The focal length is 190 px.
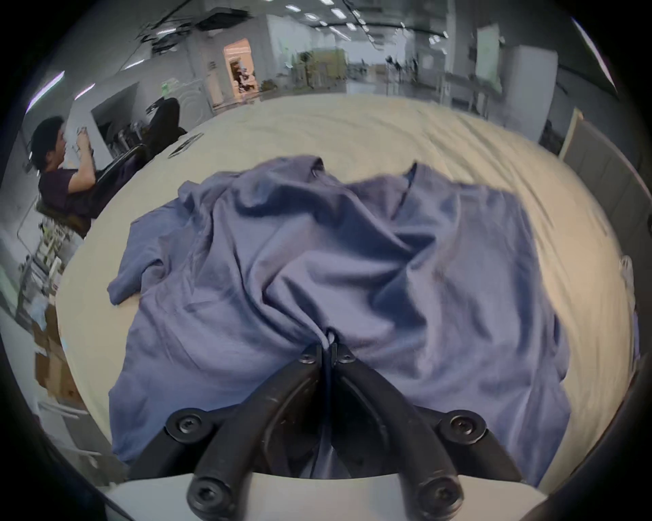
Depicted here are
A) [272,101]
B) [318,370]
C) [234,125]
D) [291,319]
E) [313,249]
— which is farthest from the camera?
[272,101]

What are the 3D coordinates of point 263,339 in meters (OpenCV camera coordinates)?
(-0.042, 0.052, 0.117)

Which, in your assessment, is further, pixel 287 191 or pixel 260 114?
pixel 260 114

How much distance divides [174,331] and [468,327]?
22.5 cm

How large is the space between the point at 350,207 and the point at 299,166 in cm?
8.5

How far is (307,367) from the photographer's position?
0.078 meters

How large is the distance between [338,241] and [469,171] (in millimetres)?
267

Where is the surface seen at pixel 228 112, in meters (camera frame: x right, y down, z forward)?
(-0.462, -0.709, 0.660)

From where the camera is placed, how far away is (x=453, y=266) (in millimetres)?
135

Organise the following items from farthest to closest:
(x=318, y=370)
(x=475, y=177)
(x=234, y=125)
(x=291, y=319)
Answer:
(x=234, y=125) → (x=475, y=177) → (x=291, y=319) → (x=318, y=370)

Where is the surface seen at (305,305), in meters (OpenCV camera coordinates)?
(-0.013, 0.028, 0.120)

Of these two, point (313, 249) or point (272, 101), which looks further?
point (272, 101)

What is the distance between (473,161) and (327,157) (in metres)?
0.269

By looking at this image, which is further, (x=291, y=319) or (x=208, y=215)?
(x=208, y=215)

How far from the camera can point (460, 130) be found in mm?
363

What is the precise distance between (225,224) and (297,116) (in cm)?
41.5

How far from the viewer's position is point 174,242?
0.556ft

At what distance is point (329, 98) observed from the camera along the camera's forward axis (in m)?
0.544

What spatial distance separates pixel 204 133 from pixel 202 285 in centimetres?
62.9

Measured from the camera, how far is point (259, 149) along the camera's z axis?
0.294 m

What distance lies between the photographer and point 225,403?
3.73 inches

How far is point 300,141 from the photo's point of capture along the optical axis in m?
0.293

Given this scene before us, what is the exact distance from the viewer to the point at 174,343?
0.363ft
